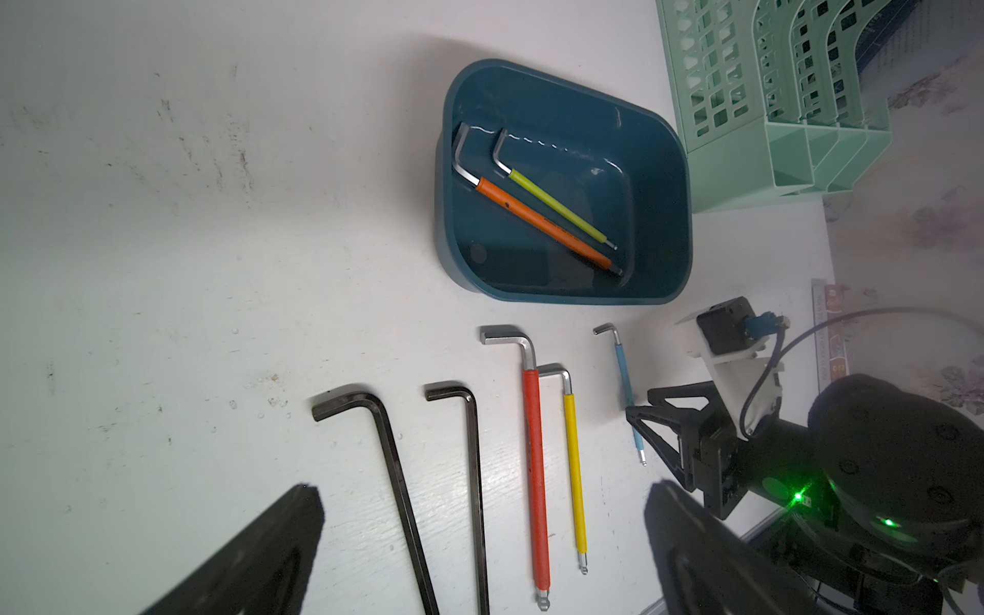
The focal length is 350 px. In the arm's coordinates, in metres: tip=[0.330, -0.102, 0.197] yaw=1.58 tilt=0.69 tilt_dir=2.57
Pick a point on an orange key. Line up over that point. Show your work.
Orange key: pixel (537, 219)
Spot straight below the gripper: (385, 395)
Gap right in the picture ≈ 0.131 m
Gap up in the picture ≈ 0.144 m
Picture right, in the arm's axes = (cos(yaw), sin(yaw)) = (cos(1.58), sin(1.58)) = (-0.009, 1.000)
Picture up, in the arm's axes = (-sin(yaw), cos(yaw)) = (-1.000, -0.009)
Move = gap right * picture right + gap up * picture up = 0.131 * (-0.009, 1.000) + 0.144 * (-1.000, -0.009) = (-0.145, 0.130) m
Goal = tip + move = (0.330, -0.102) + (-0.145, 0.130) = (0.185, 0.028) m
Distance to move = sqrt((-0.145)^2 + 0.130^2) = 0.195 m
Lined up already (within 0.02 m)? 0.195 >= 0.02, so no
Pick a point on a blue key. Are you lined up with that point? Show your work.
Blue key: pixel (624, 372)
Spot straight below the gripper: (385, 395)
Gap right in the picture ≈ 0.244 m
Gap up in the picture ≈ 0.007 m
Picture right, in the arm's axes = (cos(yaw), sin(yaw)) = (cos(1.58), sin(1.58)) = (-0.009, 1.000)
Picture up, in the arm's axes = (-sin(yaw), cos(yaw)) = (-1.000, -0.009)
Move = gap right * picture right + gap up * picture up = 0.244 * (-0.009, 1.000) + 0.007 * (-1.000, -0.009) = (-0.009, 0.244) m
Goal = tip + move = (0.330, -0.102) + (-0.009, 0.244) = (0.321, 0.142) m
Distance to move = sqrt((-0.009)^2 + 0.244^2) = 0.244 m
Lined up (within 0.02 m)? 0.244 >= 0.02, so no
